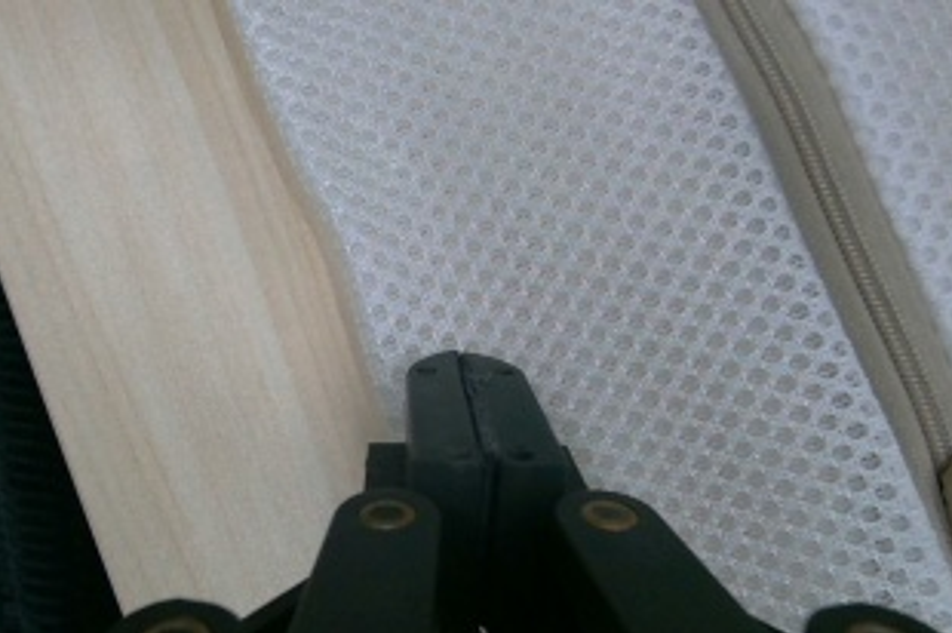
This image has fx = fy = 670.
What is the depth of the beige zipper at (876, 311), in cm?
10.9
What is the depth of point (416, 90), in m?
0.10
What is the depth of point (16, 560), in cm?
13.0
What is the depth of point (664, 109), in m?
0.11
